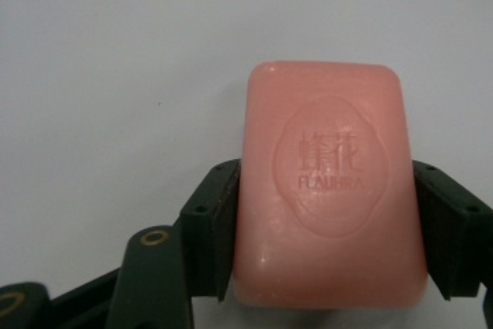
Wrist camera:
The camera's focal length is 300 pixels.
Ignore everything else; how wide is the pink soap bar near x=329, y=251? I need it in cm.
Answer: 4.4 cm
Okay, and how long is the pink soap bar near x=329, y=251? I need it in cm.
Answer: 6.3 cm
